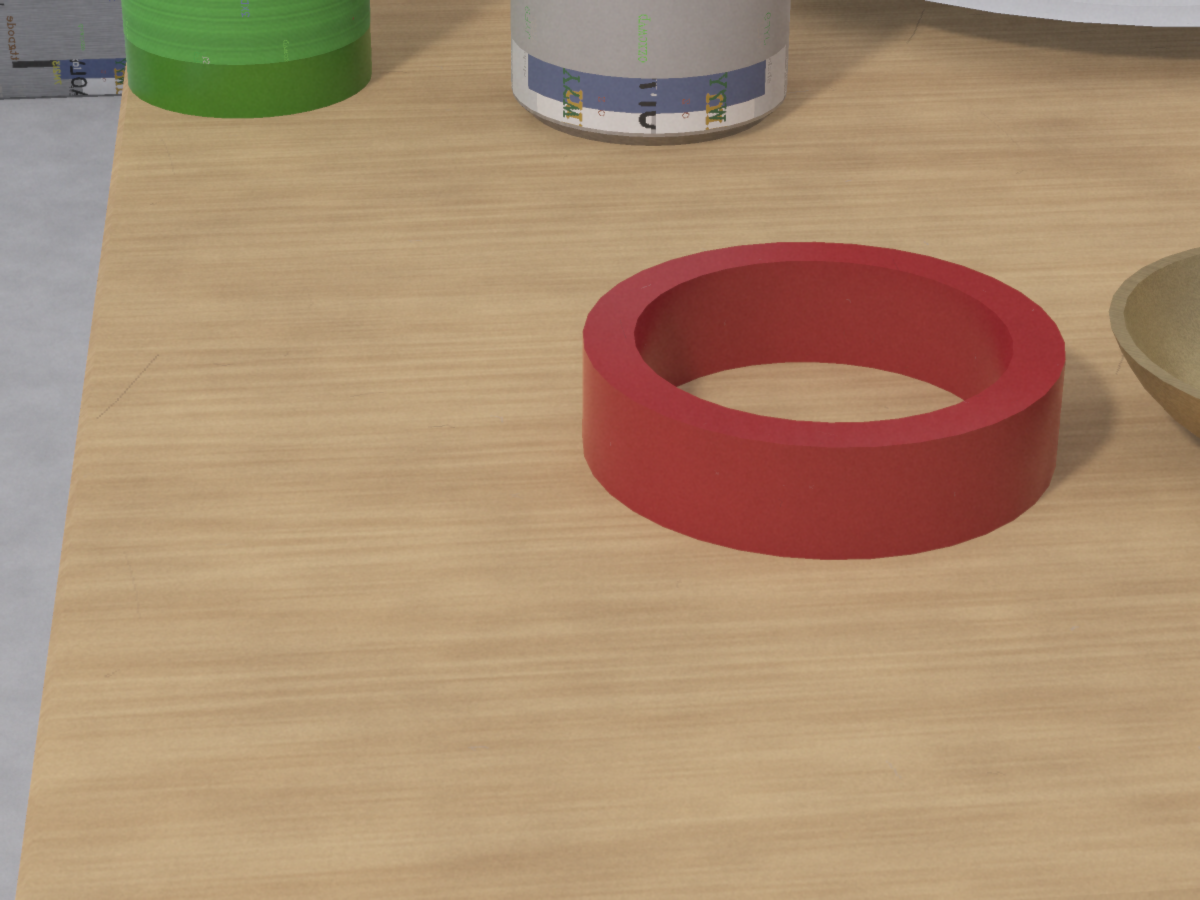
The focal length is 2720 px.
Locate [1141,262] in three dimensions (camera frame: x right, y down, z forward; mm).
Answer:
(127, -44, 640)

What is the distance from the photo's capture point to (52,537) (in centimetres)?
200.9

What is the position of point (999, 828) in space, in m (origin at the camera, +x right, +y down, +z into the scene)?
(0.064, 0.061, 0.438)

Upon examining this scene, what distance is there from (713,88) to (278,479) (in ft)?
0.676

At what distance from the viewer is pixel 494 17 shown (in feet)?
2.613

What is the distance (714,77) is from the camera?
2.284 feet

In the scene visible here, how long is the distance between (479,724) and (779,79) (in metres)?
0.298

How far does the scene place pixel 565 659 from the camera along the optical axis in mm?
483

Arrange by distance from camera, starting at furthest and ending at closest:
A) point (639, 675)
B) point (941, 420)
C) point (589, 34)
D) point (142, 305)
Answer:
point (589, 34) → point (142, 305) → point (941, 420) → point (639, 675)

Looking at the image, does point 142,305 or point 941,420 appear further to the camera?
point 142,305

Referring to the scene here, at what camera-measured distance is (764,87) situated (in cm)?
70.9

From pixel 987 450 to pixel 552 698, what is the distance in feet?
0.333

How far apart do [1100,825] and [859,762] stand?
0.041 metres

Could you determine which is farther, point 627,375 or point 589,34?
point 589,34

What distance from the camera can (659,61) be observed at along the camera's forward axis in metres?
0.690

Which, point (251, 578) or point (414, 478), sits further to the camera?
point (414, 478)

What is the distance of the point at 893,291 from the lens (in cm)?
57.9

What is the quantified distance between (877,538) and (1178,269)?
11.3 centimetres

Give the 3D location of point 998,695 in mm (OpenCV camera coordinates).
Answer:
(69, 43, 473)

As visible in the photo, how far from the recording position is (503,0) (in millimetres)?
810

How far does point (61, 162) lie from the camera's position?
2672 millimetres

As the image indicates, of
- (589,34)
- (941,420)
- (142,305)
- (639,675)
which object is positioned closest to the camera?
(639,675)

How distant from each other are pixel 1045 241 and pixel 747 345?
102 mm
